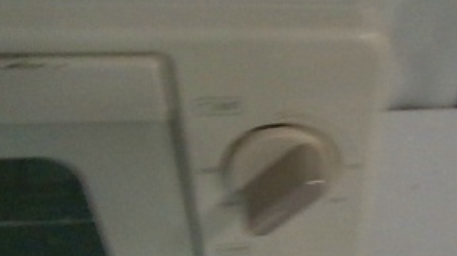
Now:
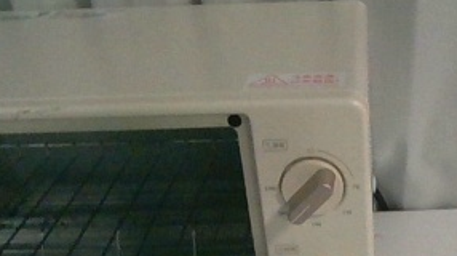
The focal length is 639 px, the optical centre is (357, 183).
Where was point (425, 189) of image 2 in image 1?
[386, 88]
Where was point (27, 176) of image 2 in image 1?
out of view
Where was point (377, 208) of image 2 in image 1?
hidden
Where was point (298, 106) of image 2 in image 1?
[264, 40]
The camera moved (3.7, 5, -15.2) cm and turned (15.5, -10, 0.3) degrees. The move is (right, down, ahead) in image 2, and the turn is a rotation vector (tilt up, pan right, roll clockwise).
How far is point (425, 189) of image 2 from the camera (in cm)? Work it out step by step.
Same point in image 1: (386, 88)
Lens distortion: small
With the camera's turn undone = (386, 88) rotated by (-15.5, 10, -0.3) degrees = (500, 262)
Disparity in x = 500 - 425 = 75 px
Pixels from centre = 500 - 357 = 143 px
Depth = (focal length * move right - pixels from centre * move ahead) / disparity = (639 * 3.7 - 143 * (-15.2)) / 75 = (2364.3 - (-2173.6)) / 75 = 4537.9 / 75 = 60.5 cm
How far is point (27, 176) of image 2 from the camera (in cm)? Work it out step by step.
Same point in image 1: out of view, so can't triangulate
Estimated depth ≈ 53.5 cm
